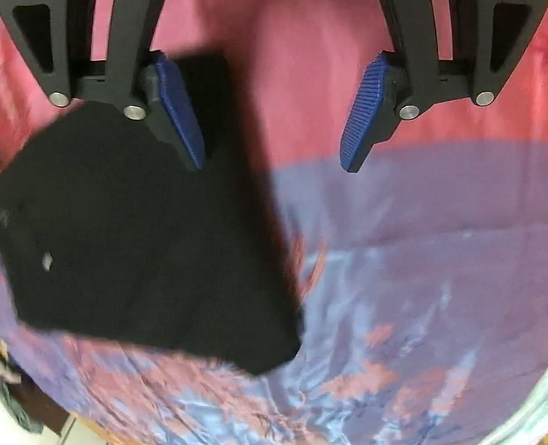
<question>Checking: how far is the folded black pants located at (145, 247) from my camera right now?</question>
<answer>It's roughly 17.4cm from the lens.</answer>
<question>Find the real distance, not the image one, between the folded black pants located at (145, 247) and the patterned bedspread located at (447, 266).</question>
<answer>23.5cm</answer>
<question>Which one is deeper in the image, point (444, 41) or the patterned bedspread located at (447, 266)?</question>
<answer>That's the patterned bedspread located at (447, 266).</answer>
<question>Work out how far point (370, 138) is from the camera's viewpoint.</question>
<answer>9.0cm.</answer>
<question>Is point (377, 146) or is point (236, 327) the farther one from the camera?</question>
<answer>Point (236, 327), by depth.</answer>
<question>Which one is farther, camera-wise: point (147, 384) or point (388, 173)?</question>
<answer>Point (147, 384) is further.</answer>
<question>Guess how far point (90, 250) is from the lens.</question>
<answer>Maybe 17.9cm.</answer>
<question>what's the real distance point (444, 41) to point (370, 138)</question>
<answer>Approximately 12.4cm.</answer>
